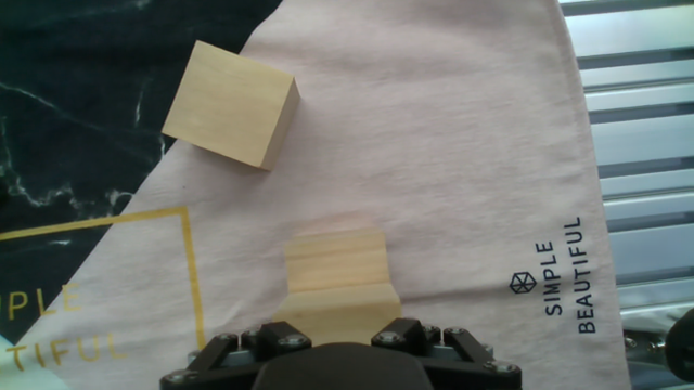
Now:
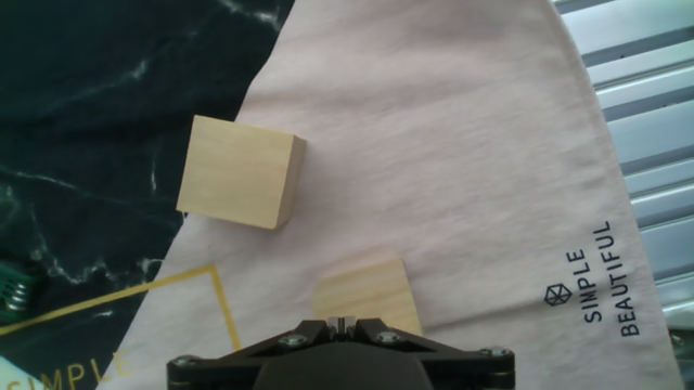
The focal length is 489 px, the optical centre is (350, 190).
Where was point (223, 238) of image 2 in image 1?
[200, 181]
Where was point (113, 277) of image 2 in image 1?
[77, 205]
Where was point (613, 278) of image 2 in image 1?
[577, 273]
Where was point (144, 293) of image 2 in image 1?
[108, 226]
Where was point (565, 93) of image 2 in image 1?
[555, 90]
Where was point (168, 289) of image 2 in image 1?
[133, 226]
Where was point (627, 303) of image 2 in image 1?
[587, 300]
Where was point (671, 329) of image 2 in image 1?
[626, 330]
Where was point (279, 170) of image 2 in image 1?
[273, 109]
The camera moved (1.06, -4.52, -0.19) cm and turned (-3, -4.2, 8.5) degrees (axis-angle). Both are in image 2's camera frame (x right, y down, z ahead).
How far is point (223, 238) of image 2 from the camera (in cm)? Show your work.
Match in image 1: (200, 181)
Lens distortion: small
With the camera's turn undone = (200, 181) rotated by (3, 4.2, -8.5) degrees = (237, 175)
Shift in y = 175 - 238 = -63 px
Pixels from centre = 175 - 190 = -15 px
Depth = (focal length · move down - pixels from centre · move ahead) / shift = (489 · (-4.52) - (-15) · (-0.19)) / (-63) = (-2210.28 - 2.85) / (-63) = -2213.13 / (-63) = 35.1 cm
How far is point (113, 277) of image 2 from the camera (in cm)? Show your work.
Match in image 1: (77, 205)
Lens distortion: small
With the camera's turn undone = (77, 205) rotated by (3, 4.2, -8.5) degrees = (126, 215)
Shift in y = 215 - 277 = -62 px
Pixels from centre = 215 - 190 = 25 px
Depth = (focal length · move down - pixels from centre · move ahead) / shift = (489 · (-4.52) - 25 · (-0.19)) / (-62) = (-2210.28 - (-4.75)) / (-62) = -2205.53 / (-62) = 35.6 cm
